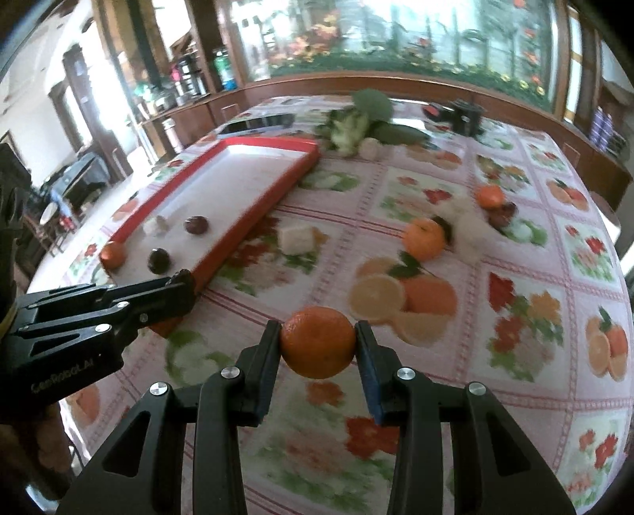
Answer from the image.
**Question:** Which is at less depth: the spot at (412,355) or the spot at (268,77)?
**Answer:** the spot at (412,355)

**Question:** Could you estimate how far the spot at (216,104) is from the camera? In inches, please. Roughly is fine.
**Answer:** 47 inches

**Question:** The spot at (228,187) — depth? In inches, please. Roughly is fine.
**Answer:** 12 inches

**Question:** Let me check the distance from the spot at (386,315) to the spot at (228,187). In inches, please. Roughly is fine.
**Answer:** 10 inches

**Question:** Is the spot at (386,315) set back farther from the camera than the spot at (170,228)? Answer yes or no.
**Answer:** no

**Question:** the depth at the spot at (254,213)? In inches, please. Roughly is fine.
**Answer:** 9 inches

